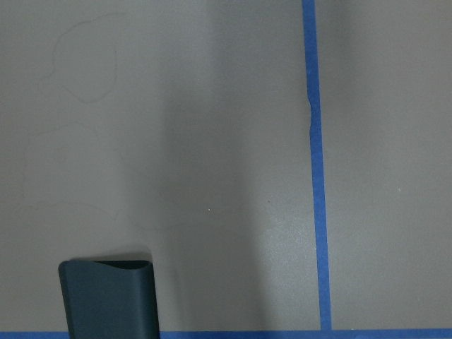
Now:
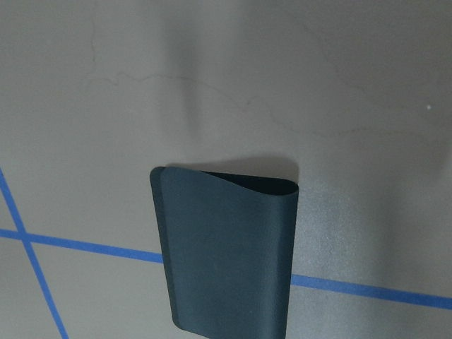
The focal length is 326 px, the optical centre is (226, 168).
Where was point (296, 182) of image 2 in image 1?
[149, 261]
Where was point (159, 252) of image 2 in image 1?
[66, 330]
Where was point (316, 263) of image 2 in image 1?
[174, 319]
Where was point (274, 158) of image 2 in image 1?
[136, 247]
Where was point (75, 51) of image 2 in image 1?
[11, 191]
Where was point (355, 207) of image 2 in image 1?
[188, 274]
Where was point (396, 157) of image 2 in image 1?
[201, 239]
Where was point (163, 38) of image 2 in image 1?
[65, 181]
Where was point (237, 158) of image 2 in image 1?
[114, 249]
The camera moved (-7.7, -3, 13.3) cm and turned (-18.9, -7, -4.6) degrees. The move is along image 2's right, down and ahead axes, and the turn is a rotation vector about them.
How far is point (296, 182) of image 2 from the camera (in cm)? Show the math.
Match in image 1: (149, 261)
Lens distortion: small
Corrected for the turn = (149, 261) rotated by (18.9, 7, 4.6) degrees = (190, 146)
Disparity in x = 190 − 296 = -106 px
Pixels from centre = 190 − 226 = -36 px
Depth = (focal length × move right − pixels from centre × move ahead) / disparity = (326 × (-7.7) − (-36) × 13.3) / (-106) = (-2510.2 − (-478.8)) / (-106) = -2031.4 / (-106) = 19.2 cm
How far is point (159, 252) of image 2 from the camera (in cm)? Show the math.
Match in image 1: (66, 330)
Lens distortion: small
Corrected for the turn = (66, 330) rotated by (18.9, 7, 4.6) degrees = (118, 197)
Disparity in y = 197 − 252 = -55 px
Pixels from centre = 197 − 168 = 29 px
Depth = (focal length × move down − pixels from centre × move ahead) / disparity = (326 × (-3) − 29 × 13.3) / (-55) = (-978 − 385.7) / (-55) = -1363.7 / (-55) = 24.8 cm
